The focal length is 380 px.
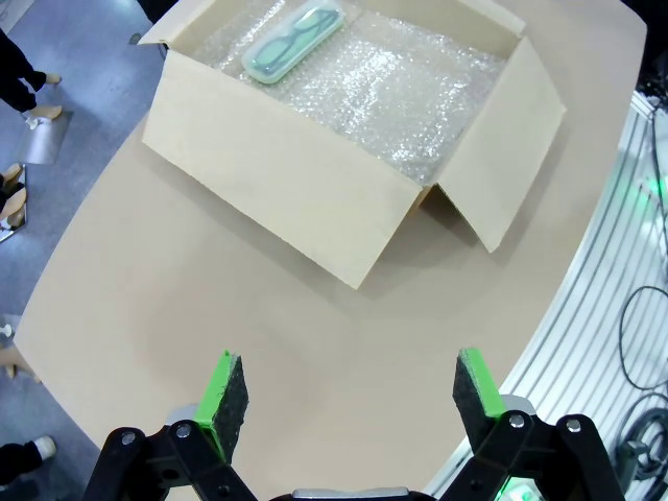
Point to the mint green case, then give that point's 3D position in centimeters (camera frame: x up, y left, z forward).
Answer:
[294, 42], at (28.3, 5.1, 44.4)

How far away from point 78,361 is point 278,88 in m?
0.462

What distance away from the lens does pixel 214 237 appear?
0.446 meters

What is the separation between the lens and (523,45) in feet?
1.166

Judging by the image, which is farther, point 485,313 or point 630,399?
point 630,399

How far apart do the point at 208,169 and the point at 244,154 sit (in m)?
0.057

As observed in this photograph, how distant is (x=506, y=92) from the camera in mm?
353

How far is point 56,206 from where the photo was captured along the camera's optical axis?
144.7cm

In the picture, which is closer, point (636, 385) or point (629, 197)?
point (636, 385)

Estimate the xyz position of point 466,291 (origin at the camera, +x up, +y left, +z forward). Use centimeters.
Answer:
(-4.2, -15.5, 42.6)

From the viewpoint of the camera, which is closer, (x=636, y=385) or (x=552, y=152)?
(x=552, y=152)

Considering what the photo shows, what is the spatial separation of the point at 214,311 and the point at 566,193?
0.479 meters

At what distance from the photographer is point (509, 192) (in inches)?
15.18

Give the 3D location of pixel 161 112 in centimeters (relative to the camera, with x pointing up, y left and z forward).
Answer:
(18.1, 21.6, 41.7)

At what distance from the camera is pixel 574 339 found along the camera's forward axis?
21.45 inches

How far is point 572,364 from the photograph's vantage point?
538mm

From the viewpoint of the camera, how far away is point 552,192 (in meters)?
0.439
